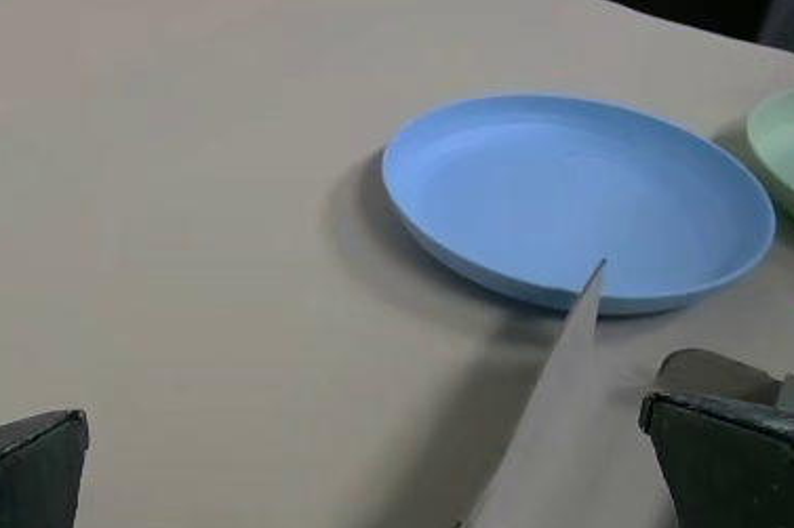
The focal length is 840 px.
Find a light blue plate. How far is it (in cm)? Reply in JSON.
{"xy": [519, 188], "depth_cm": 43.1}
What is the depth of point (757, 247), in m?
0.366
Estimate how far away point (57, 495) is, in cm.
9.4
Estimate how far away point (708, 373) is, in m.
0.312
